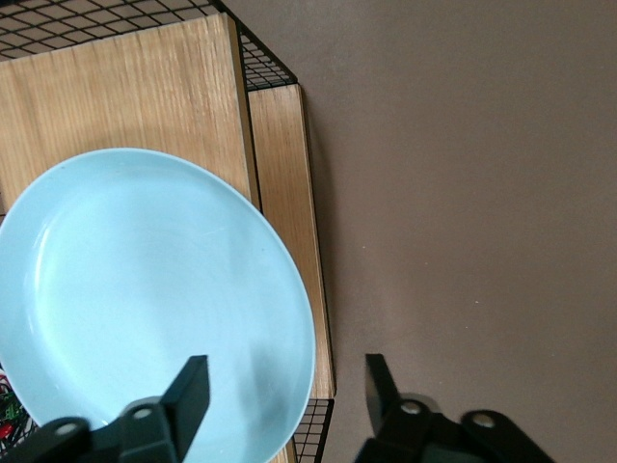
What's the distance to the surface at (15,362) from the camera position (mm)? 200
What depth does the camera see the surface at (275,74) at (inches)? 12.9
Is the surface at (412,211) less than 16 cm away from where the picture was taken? no
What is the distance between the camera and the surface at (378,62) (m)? 0.314
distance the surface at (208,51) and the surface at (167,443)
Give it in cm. 16.2
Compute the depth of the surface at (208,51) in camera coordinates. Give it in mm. 175
